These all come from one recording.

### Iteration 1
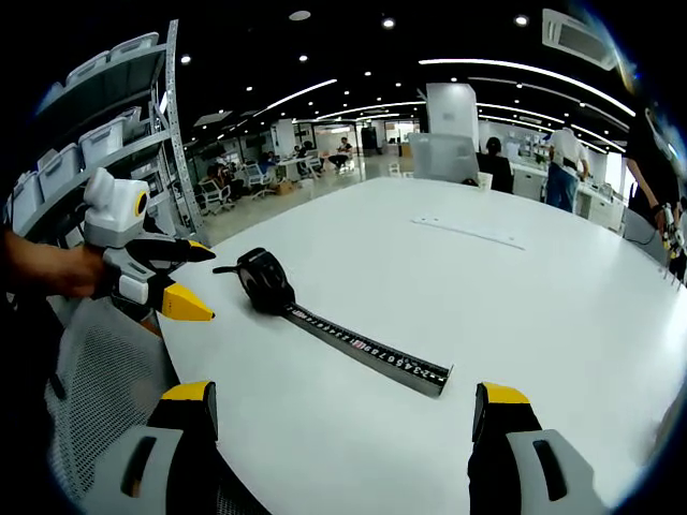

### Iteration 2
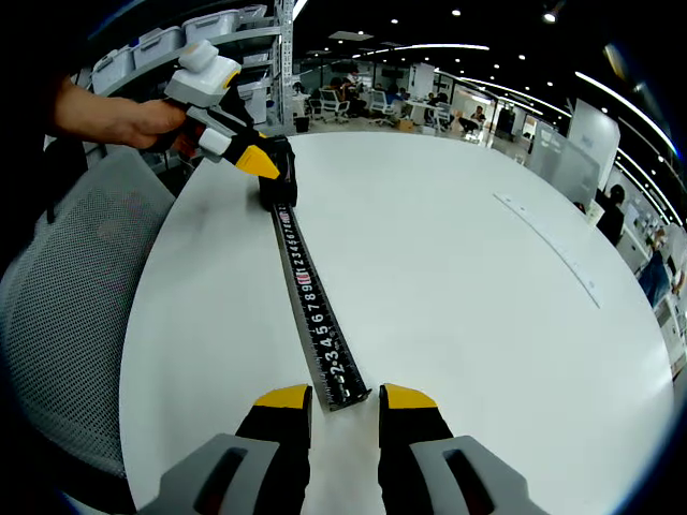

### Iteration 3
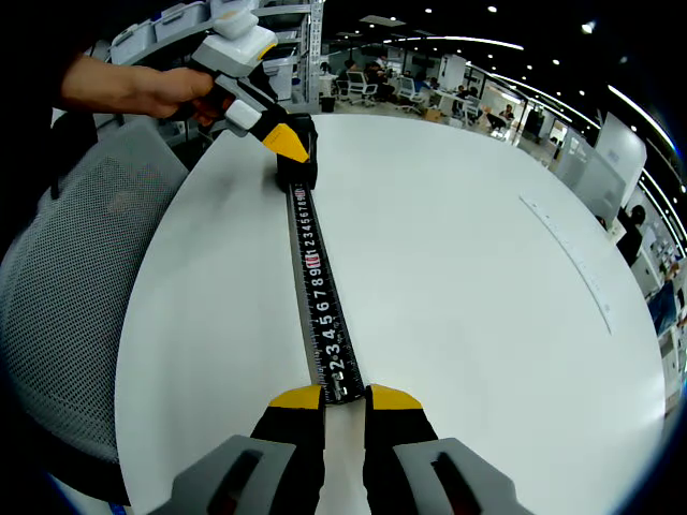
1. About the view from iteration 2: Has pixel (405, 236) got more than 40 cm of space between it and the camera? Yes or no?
no
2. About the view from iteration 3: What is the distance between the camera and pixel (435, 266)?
19.1 cm
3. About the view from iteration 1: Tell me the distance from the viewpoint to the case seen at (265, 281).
28.8 cm
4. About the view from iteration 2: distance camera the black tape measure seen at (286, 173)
24.5 cm
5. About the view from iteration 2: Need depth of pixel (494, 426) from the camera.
10.8 cm
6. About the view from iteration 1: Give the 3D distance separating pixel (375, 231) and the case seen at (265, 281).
31.1 cm
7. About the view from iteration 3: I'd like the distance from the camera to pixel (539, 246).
23.6 cm
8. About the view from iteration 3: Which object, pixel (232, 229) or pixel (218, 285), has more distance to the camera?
pixel (232, 229)
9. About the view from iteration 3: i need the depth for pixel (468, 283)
18.3 cm
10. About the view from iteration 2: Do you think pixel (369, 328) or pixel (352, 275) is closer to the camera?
pixel (369, 328)
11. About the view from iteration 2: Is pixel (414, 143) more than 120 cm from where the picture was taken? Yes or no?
no
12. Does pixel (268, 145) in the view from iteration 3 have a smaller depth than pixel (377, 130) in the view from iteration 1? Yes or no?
yes
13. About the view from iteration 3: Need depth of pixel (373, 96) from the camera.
332.6 cm
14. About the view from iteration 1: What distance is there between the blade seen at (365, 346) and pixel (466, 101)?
582.3 cm
